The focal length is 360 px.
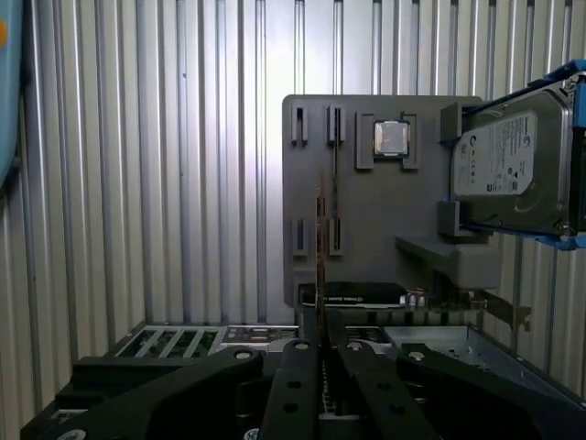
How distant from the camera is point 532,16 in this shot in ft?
1.206

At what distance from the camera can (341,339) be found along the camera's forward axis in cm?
12.4

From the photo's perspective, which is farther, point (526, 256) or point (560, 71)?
point (526, 256)

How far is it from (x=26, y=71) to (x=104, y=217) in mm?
163

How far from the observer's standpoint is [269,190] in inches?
14.60

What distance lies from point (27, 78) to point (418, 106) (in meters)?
0.391

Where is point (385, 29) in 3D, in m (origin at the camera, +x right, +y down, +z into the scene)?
(0.093, -0.195, 0.361)

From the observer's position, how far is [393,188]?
367 mm

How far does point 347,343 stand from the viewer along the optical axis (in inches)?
4.78

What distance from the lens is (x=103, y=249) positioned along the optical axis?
1.223 ft

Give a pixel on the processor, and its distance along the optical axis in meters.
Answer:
(391,139), 0.352 meters

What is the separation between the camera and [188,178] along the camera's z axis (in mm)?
369

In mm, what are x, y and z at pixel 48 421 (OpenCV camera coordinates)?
(-145, 117, 212)

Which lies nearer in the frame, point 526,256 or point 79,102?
point 79,102

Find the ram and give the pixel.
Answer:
(320, 229)

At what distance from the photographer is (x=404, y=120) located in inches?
13.89

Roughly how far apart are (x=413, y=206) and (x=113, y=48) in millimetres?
340

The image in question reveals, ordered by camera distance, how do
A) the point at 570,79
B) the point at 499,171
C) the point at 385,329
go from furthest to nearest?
the point at 385,329, the point at 499,171, the point at 570,79

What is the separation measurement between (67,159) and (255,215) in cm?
20.0
